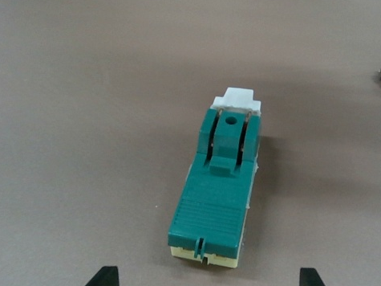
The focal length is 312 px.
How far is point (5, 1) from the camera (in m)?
0.459
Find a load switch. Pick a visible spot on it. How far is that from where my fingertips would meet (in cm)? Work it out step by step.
Where the fingertips would meet: pixel (209, 285), depth ≈ 16.4 cm
Load switch: pixel (217, 184), depth ≈ 20.6 cm
Forward = object depth − fingertip depth = 20.6 − 16.4 = 4.2 cm
Right of the fingertips ≈ 0.3 cm
Down from the fingertips ≈ -5.2 cm
Distance = √(forward² + right² + down²) = √(4.2² + 0.3² + (-5.2)²) = 6.7 cm
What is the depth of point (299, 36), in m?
0.417
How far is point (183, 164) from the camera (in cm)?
25.9
